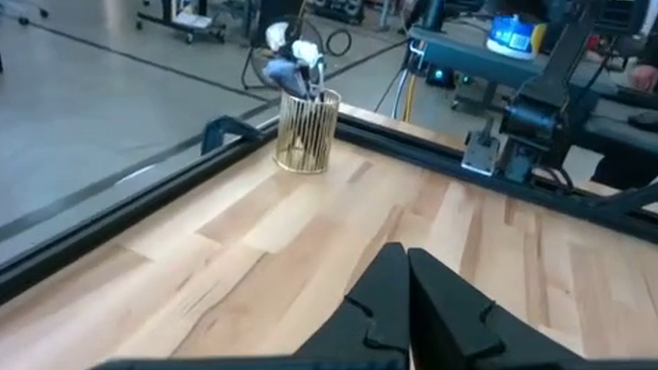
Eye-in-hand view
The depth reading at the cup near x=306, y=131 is 59.8 cm.
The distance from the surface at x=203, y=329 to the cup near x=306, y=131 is 31.2 cm.
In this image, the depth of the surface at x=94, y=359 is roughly 31.7 cm.
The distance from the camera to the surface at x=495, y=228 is 56.4 cm.
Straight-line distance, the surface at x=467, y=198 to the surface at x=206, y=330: 41.3 cm.
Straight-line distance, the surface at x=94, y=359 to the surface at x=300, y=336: 14.4 cm.
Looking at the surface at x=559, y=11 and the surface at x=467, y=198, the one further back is the surface at x=467, y=198.
